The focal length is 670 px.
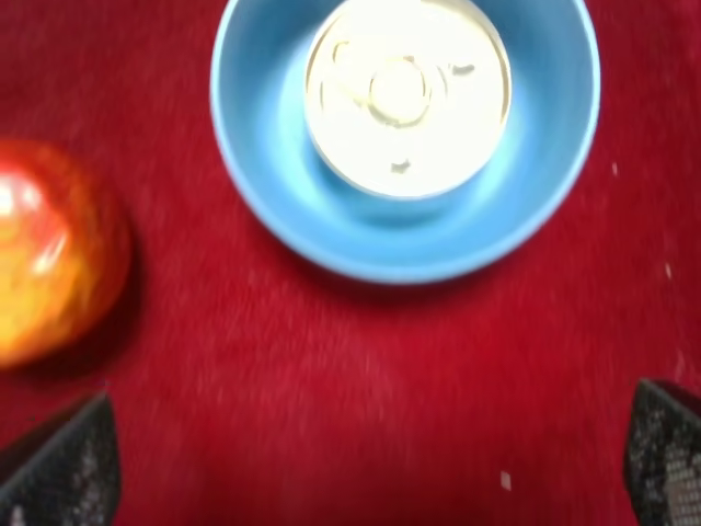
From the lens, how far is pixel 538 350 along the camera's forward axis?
0.864ft

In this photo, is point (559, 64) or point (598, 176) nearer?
point (559, 64)

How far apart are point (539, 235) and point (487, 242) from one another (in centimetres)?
5.7

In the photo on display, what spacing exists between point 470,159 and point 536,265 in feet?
0.228

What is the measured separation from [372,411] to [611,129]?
5.54 inches

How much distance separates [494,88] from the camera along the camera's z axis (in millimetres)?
205

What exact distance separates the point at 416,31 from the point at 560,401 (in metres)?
0.154

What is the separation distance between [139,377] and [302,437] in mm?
68

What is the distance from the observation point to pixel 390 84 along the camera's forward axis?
202 millimetres

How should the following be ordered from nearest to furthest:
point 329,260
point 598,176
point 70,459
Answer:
point 70,459 < point 329,260 < point 598,176

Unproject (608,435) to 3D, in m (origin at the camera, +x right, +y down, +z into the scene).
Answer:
(0.102, 0.069, 0.270)

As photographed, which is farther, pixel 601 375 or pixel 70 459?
pixel 601 375

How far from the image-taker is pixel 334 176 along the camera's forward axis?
0.240 metres

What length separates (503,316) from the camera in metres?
0.261

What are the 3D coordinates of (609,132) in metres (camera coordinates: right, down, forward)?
(0.095, -0.049, 0.250)

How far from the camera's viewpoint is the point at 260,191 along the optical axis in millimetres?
204

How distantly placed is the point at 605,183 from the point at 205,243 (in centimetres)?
15.2

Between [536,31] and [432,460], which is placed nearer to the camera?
[536,31]

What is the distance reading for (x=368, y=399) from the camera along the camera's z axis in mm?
265

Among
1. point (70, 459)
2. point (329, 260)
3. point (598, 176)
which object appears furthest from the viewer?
point (598, 176)

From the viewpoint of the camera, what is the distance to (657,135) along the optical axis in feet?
0.821

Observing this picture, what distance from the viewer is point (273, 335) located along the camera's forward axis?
0.260 meters

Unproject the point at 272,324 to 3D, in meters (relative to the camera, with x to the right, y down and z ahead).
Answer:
(-0.031, 0.023, 0.259)
